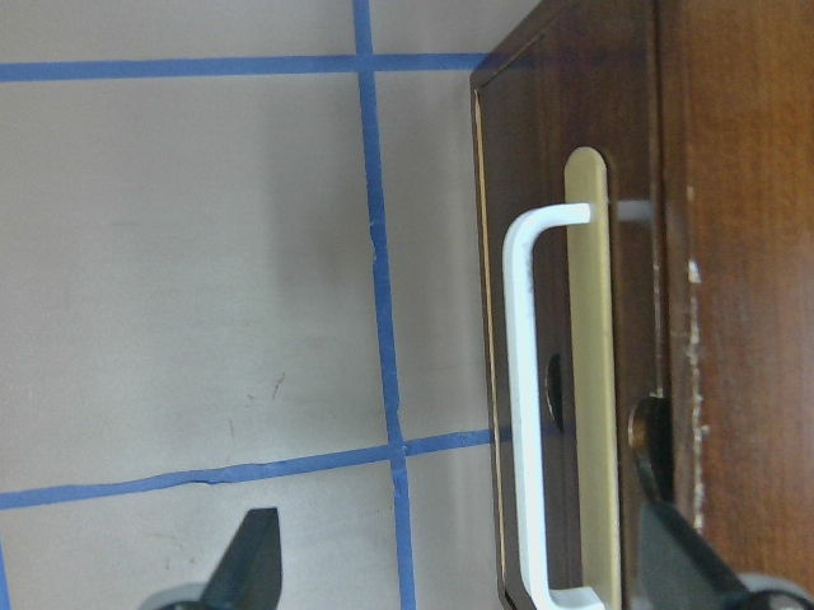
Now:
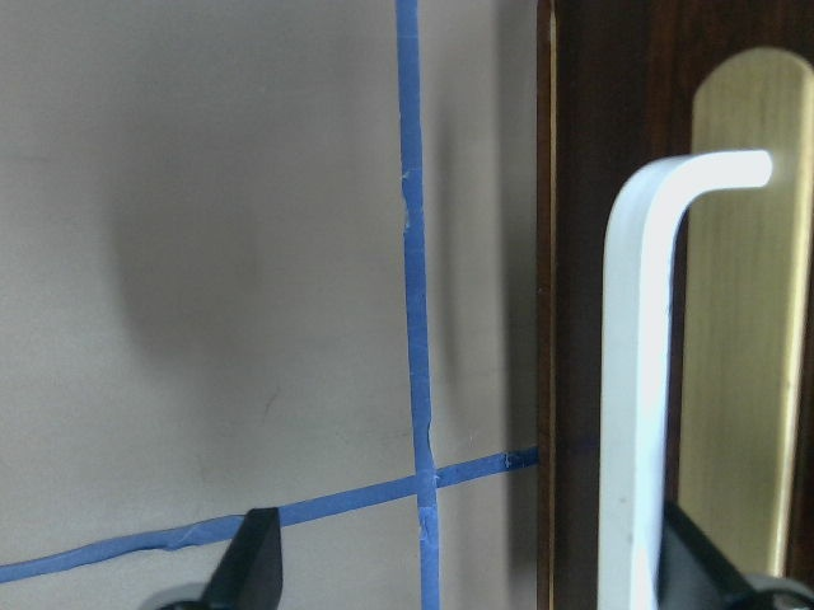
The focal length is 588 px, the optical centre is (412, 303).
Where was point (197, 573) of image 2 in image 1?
[229, 504]
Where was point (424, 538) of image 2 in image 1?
[397, 494]
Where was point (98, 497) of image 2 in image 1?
[164, 444]
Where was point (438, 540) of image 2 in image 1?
[408, 497]
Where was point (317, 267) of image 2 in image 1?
[310, 290]
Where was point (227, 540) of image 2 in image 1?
[249, 482]
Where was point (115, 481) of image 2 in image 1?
[175, 433]
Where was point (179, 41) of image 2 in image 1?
[216, 144]
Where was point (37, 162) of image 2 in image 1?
[130, 225]
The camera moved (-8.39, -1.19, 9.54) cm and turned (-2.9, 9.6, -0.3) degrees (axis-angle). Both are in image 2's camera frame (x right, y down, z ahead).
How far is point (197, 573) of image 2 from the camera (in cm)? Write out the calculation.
Same point in image 1: (229, 504)
Lens distortion: small
Without the rotation = (229, 504) rotated by (2.9, -9.6, 0.3) degrees = (117, 483)
Shift in y = 483 − 573 = -90 px
Pixels from centre = 483 − 303 = 180 px
Depth = (focal length × move down − pixels from centre × move ahead) ÷ shift = (588 × (-1.19) − 180 × 9.54) ÷ (-90) = (-699.72 − 1717.2) ÷ (-90) = -2416.92 ÷ (-90) = 26.9 cm
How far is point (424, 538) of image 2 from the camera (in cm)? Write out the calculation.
Same point in image 1: (397, 494)
Lens distortion: small
Without the rotation = (397, 494) rotated by (2.9, -9.6, 0.3) degrees = (297, 464)
Shift in x = 297 − 424 = -127 px
Pixels from centre = 297 − 412 = -115 px
Depth = (focal length × move right − pixels from centre × move ahead) ÷ shift = (588 × (-8.39) − (-115) × 9.54) ÷ (-127) = (-4933.32 − (-1097.1)) ÷ (-127) = -3836.22 ÷ (-127) = 30.2 cm
